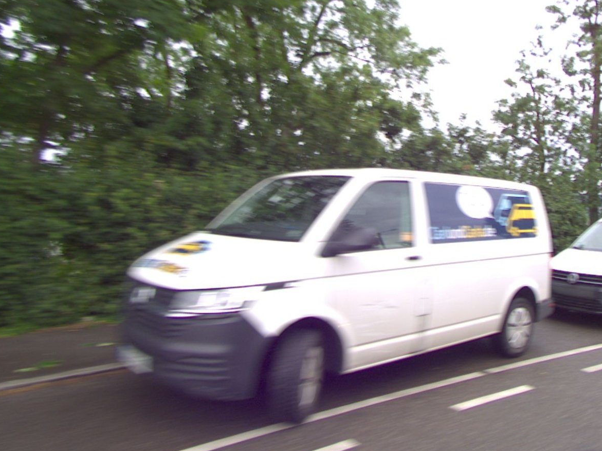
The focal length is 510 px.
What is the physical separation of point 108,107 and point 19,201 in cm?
180

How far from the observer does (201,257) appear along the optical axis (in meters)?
3.84

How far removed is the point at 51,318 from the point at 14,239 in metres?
1.03

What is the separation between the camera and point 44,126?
26.8ft

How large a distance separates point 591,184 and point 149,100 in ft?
39.7

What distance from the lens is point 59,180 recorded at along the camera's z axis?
6.69 meters

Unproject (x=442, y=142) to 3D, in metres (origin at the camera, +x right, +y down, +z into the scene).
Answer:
(3.55, -2.00, 12.42)

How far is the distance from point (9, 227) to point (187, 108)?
2.87 metres

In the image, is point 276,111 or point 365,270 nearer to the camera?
point 365,270

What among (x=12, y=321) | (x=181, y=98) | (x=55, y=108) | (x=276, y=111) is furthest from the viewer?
(x=276, y=111)

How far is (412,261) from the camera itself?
4.39 metres

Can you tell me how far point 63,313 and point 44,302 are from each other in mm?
304

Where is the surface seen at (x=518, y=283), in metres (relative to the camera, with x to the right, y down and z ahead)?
(2.39, 0.61, 5.34)

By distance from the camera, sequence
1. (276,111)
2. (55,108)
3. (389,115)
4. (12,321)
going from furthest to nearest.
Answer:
(389,115) → (276,111) → (55,108) → (12,321)

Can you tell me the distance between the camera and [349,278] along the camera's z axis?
3.99 m

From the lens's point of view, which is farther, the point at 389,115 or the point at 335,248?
the point at 389,115

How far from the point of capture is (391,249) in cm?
426

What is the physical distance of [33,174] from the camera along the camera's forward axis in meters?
6.57

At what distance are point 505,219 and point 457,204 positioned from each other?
837mm

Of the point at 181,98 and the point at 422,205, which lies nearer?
the point at 422,205

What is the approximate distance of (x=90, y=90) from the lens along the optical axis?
8107 millimetres

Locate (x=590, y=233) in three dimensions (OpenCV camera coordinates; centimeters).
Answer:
(514, 14, 847)

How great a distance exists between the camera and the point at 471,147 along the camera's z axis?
11757 millimetres
